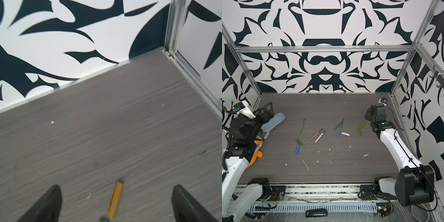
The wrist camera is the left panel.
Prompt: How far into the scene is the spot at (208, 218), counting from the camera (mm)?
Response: 60 mm

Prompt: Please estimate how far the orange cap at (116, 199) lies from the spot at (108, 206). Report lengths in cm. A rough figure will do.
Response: 2 cm

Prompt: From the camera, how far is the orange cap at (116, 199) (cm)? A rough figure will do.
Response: 27 cm

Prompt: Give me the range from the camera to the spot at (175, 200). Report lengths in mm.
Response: 90 mm

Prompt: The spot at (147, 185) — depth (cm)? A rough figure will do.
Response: 28 cm

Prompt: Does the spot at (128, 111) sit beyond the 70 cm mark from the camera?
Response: nope

